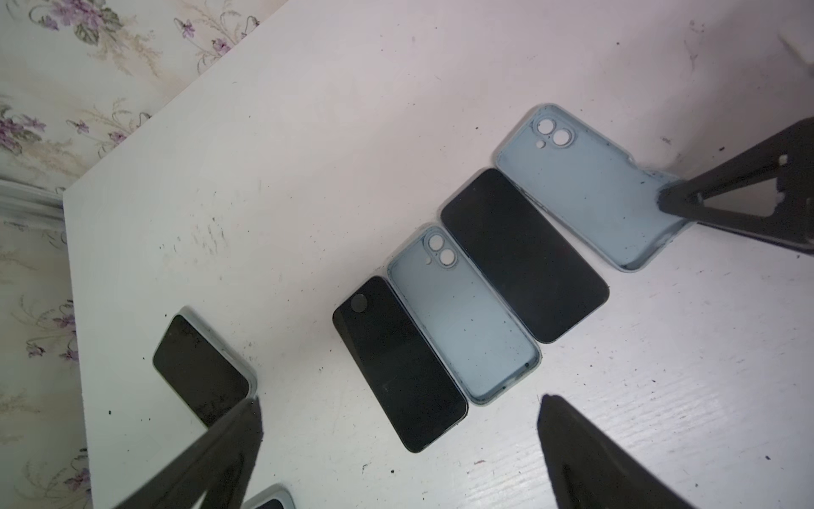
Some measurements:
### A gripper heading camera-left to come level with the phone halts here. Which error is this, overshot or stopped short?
overshot

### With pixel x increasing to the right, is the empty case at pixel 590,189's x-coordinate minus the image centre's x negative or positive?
positive

